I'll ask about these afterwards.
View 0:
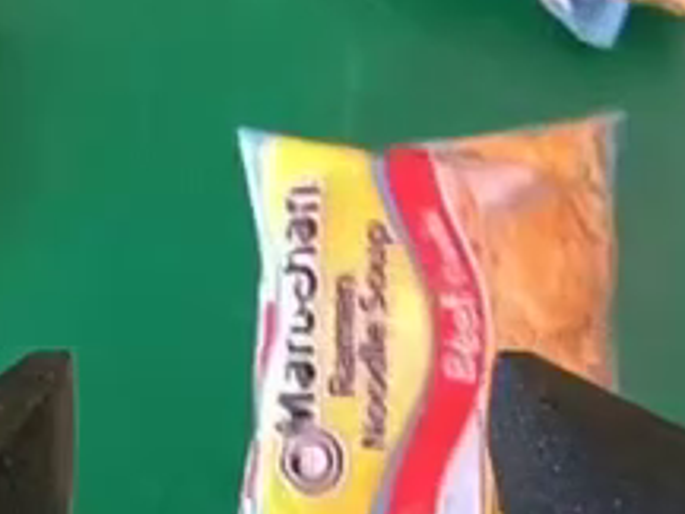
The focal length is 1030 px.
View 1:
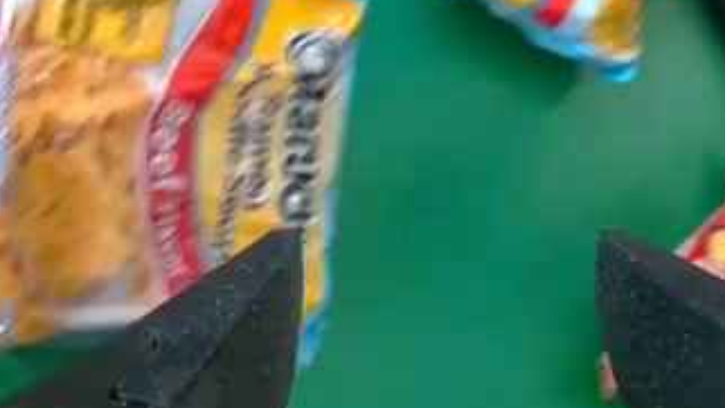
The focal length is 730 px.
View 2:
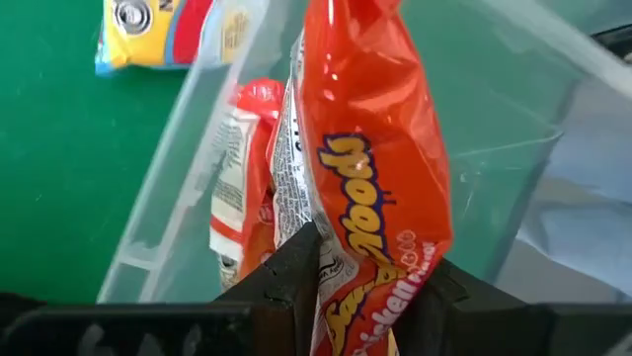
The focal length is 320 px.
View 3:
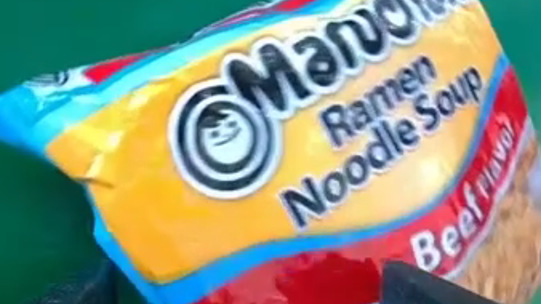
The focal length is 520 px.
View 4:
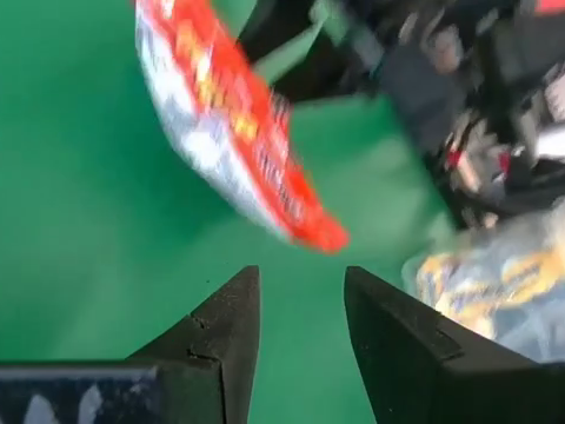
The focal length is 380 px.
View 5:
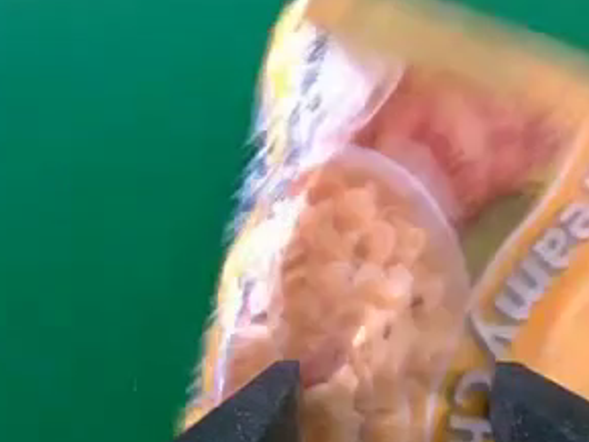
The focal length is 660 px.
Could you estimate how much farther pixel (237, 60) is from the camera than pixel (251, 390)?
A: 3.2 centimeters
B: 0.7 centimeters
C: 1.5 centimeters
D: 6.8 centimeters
D
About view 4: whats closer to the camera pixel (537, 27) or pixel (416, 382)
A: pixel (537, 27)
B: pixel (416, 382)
B
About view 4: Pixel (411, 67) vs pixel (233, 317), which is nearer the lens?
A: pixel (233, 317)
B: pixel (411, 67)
A
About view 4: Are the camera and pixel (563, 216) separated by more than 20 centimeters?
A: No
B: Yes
B
